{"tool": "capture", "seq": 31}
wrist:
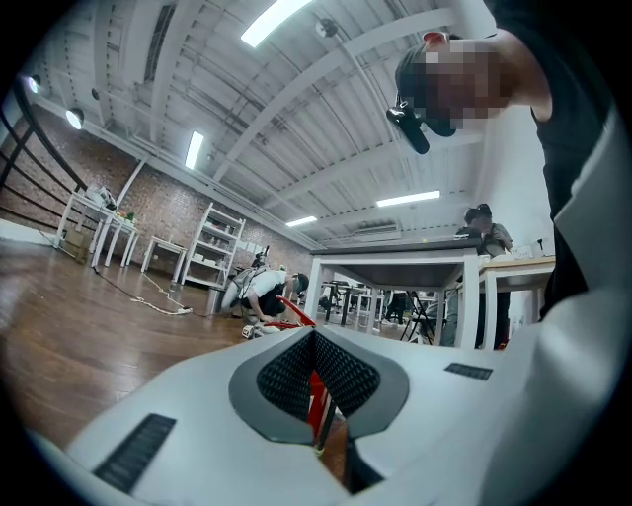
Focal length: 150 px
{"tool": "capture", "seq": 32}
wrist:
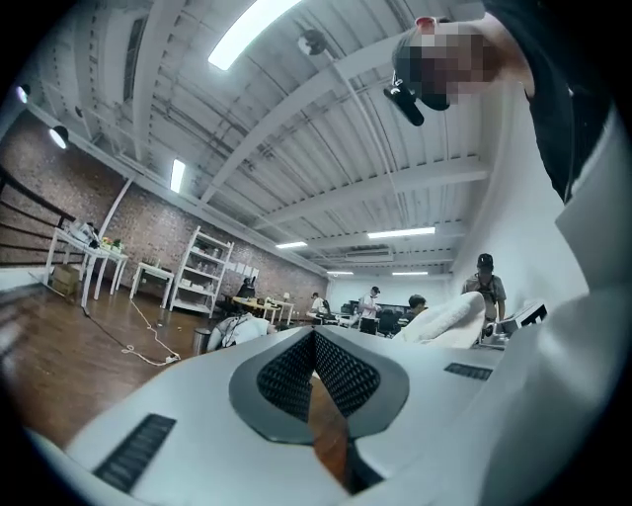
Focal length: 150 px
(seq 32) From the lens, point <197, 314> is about 2.93 m away.
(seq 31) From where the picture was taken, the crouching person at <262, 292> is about 1.45 m away.
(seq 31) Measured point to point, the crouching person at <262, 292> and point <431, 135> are 3.14 m apart.
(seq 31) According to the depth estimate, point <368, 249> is 0.66 m from the camera.
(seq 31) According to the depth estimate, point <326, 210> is 4.55 m from the camera.
